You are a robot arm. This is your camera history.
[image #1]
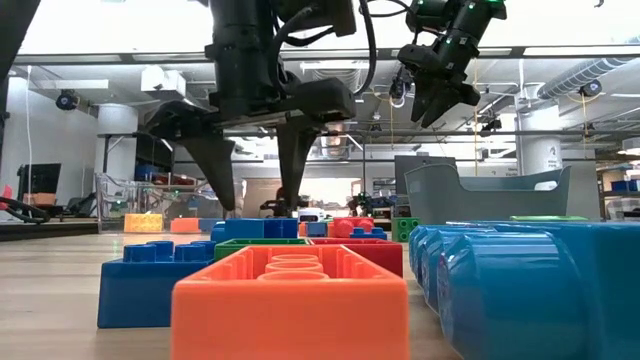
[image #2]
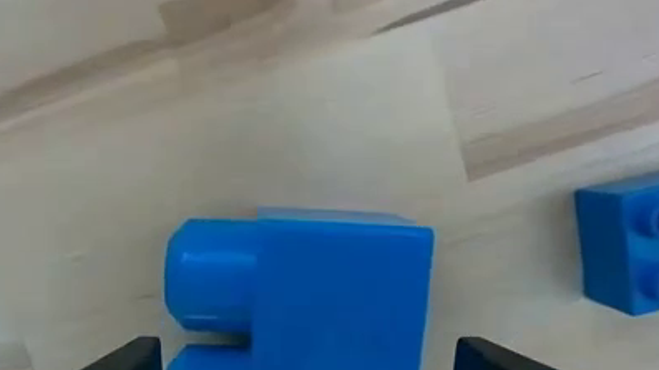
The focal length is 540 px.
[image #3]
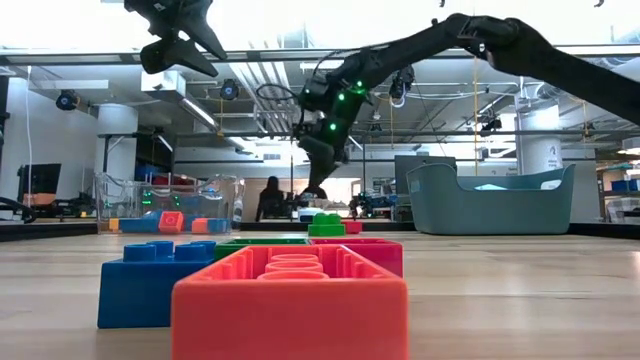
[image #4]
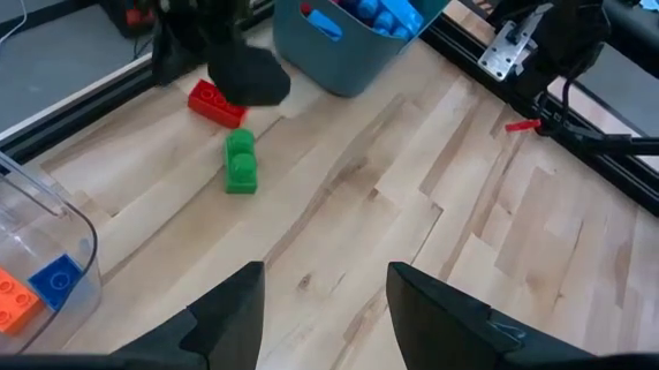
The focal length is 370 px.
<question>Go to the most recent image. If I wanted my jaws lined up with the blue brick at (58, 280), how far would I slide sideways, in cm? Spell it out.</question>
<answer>left twenty centimetres</answer>
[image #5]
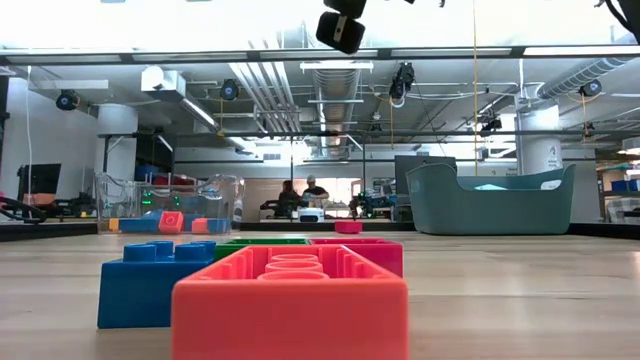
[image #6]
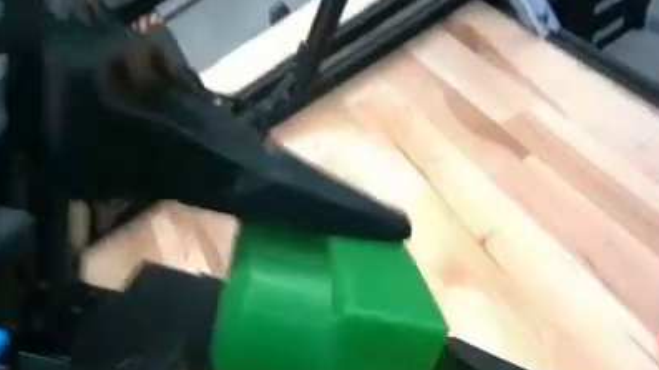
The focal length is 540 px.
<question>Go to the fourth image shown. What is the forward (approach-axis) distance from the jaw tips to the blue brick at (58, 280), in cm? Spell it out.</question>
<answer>seventeen centimetres</answer>
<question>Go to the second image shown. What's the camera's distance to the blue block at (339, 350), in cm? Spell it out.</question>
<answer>twelve centimetres</answer>
